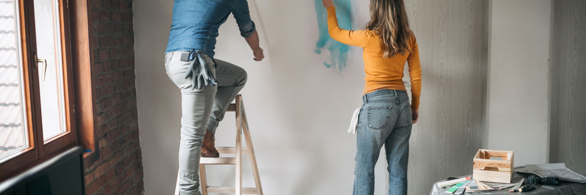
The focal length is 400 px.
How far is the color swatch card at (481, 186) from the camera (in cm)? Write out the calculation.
Edges: (465, 191), (494, 188)
Real span ≈ 13.1 cm
Span in the image = √((494 − 465)² + (191 − 188)²) = 29 px
Depth = focal length × real span / span in the image = 400 × 13.1 / 29 = 180.7 cm
